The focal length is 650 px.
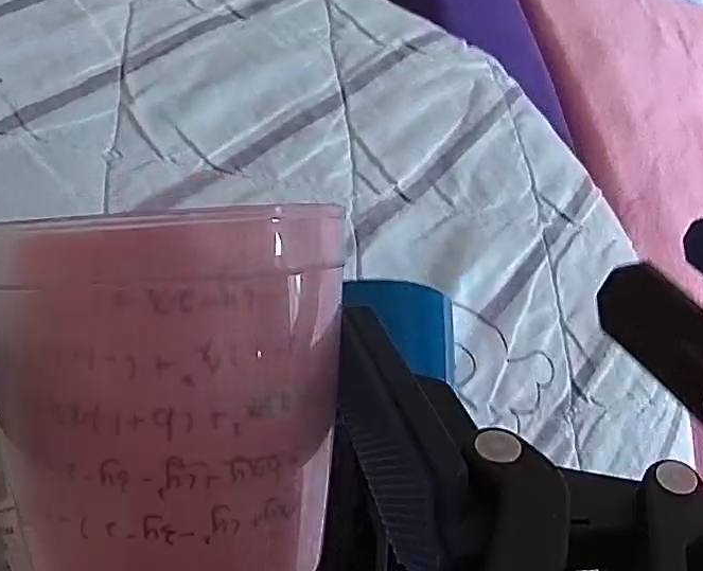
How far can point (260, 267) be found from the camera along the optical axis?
90 mm

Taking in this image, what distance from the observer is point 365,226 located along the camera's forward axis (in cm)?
29.7

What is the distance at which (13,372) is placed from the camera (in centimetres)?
8.8

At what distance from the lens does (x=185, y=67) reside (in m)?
0.293

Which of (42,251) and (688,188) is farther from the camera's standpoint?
(688,188)

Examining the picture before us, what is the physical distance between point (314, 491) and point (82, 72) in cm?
24.1

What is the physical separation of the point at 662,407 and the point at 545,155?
0.521 feet

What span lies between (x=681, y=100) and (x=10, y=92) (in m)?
0.788

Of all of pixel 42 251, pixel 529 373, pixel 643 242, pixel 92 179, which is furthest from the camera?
pixel 643 242

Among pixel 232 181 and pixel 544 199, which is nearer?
pixel 232 181

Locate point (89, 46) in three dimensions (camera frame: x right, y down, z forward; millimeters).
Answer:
(-122, -113, 275)

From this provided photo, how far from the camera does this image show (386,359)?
0.347 feet

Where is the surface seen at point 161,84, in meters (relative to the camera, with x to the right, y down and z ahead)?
(-0.087, -0.093, 0.283)

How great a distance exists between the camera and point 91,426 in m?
0.085

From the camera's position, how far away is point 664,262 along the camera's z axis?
0.624 metres

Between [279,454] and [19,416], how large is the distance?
3.9 cm

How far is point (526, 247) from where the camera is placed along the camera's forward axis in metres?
0.330
